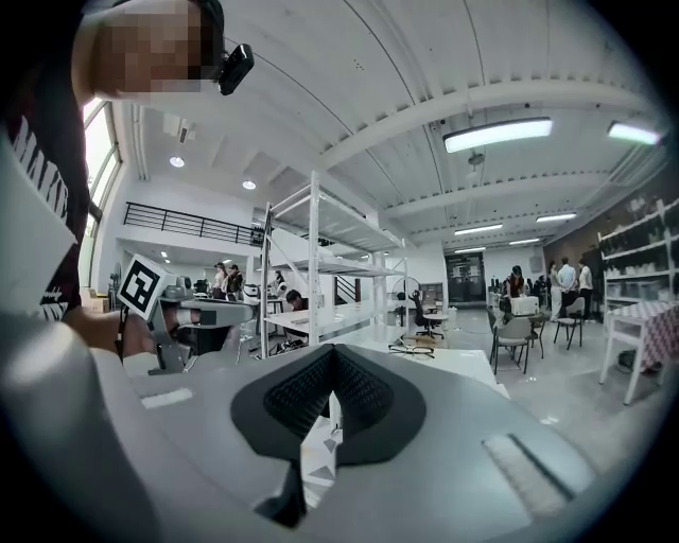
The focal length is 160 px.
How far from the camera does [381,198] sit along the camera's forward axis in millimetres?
2869

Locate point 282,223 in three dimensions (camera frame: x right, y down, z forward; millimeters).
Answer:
(-521, -417, 1419)

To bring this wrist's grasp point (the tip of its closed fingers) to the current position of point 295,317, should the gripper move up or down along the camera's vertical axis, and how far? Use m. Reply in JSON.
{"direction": "down", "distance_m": 0.302}

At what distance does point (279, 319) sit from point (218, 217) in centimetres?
637.5

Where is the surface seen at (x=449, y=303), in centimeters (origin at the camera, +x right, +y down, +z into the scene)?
(355.9, 115.8, 451.5)

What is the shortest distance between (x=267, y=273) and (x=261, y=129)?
4.494 feet

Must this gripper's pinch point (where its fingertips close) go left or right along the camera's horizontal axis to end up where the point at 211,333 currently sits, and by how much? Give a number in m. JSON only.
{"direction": "left", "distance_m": 0.179}

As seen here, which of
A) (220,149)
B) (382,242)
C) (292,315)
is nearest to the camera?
(292,315)

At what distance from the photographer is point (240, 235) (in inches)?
236.06

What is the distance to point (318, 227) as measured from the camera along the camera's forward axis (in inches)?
61.08

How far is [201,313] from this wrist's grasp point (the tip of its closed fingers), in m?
0.18

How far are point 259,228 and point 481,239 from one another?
8.49 meters

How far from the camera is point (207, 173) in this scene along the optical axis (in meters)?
4.01

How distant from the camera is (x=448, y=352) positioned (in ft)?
1.35

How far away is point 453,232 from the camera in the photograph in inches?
156.99

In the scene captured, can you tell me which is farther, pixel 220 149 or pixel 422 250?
pixel 422 250

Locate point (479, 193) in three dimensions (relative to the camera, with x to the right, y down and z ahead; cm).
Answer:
(247.5, -131.6, 214.5)

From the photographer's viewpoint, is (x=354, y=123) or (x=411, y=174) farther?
(x=411, y=174)

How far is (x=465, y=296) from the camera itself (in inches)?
168.31

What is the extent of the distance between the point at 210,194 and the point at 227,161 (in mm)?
2118

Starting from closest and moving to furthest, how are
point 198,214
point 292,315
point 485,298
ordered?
point 292,315
point 485,298
point 198,214

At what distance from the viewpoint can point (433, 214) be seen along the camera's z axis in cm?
339.2

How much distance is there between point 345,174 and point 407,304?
2158 mm

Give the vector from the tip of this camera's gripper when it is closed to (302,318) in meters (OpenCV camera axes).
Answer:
(-0.239, 0.296, 0.953)

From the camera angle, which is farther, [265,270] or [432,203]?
[432,203]

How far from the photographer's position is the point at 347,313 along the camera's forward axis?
132.4 cm

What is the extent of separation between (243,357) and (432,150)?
3650 mm
